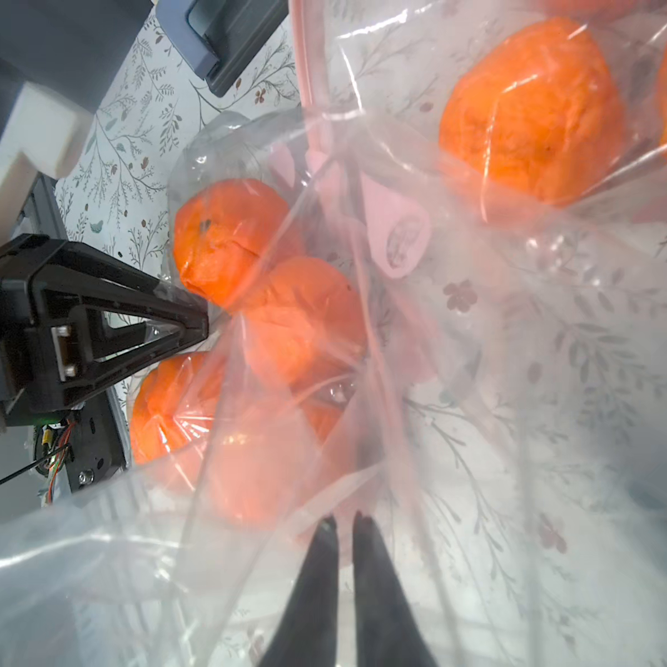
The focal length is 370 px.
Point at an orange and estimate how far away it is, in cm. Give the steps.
Pixel: (227, 223)
Edges: (179, 275), (282, 199)
Span in pixels = √((282 - 179)² + (275 - 199)²) = 128 px
Actual span ≈ 6.8 cm
Depth = focal length × actual span / span in pixels = 370 × 6.8 / 128 = 19.7 cm
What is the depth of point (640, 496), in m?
0.145
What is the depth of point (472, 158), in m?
0.155
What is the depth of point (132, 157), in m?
0.380
